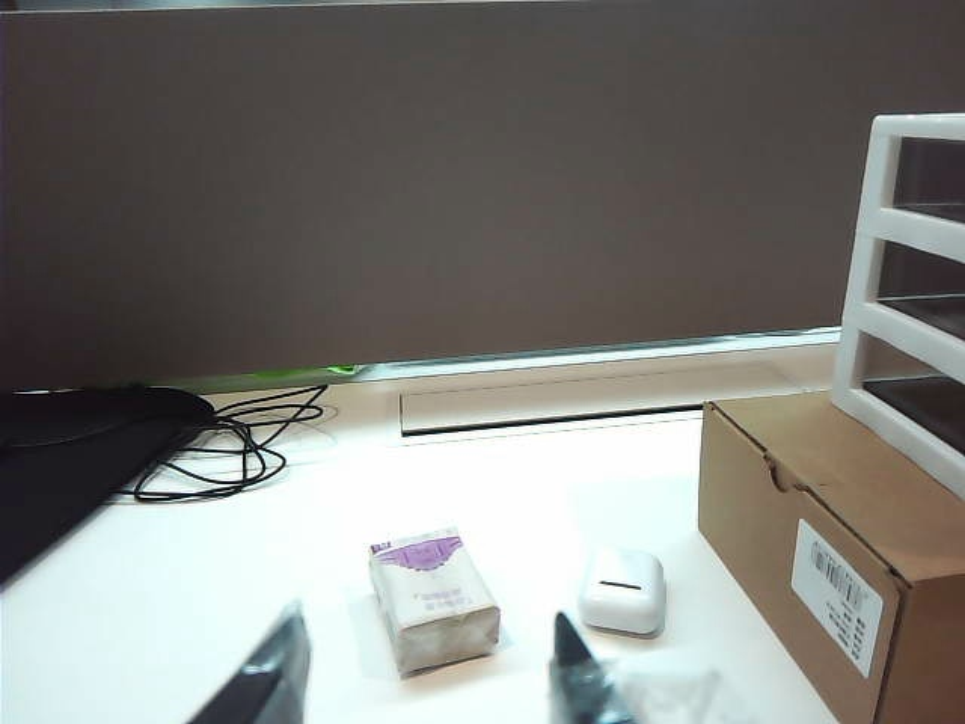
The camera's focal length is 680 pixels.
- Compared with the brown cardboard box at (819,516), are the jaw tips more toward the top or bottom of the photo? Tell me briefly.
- The jaw tips are nearer the bottom of the photo than the brown cardboard box at (819,516).
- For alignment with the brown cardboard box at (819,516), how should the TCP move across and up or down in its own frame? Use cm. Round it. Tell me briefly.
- Shift 15 centimetres right and 13 centimetres down.
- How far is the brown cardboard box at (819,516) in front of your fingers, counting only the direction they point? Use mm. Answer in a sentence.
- In the pointing direction, the distance still to close between the jaws and the brown cardboard box at (819,516) is 170 millimetres.
